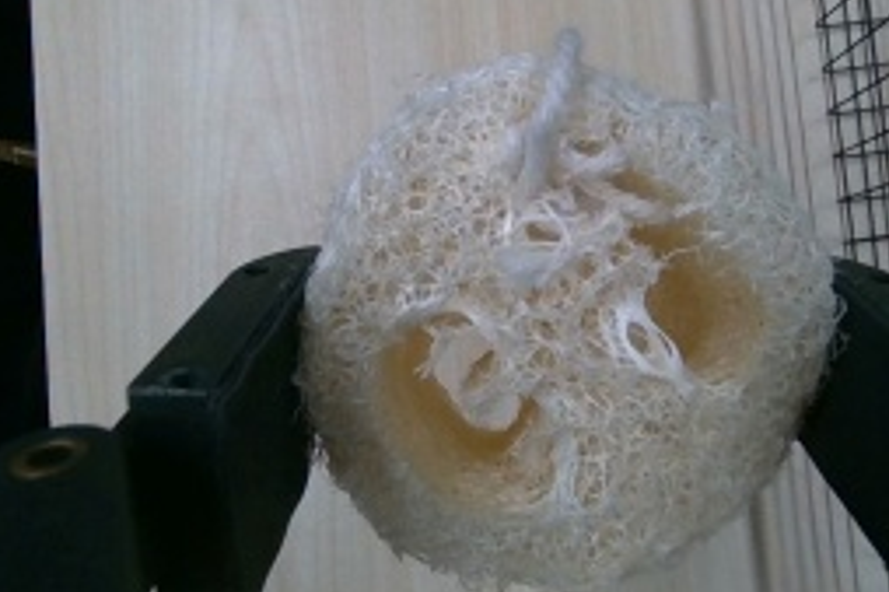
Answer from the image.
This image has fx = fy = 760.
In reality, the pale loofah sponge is 0.049 metres wide.
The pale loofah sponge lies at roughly 0.069 metres from the camera.
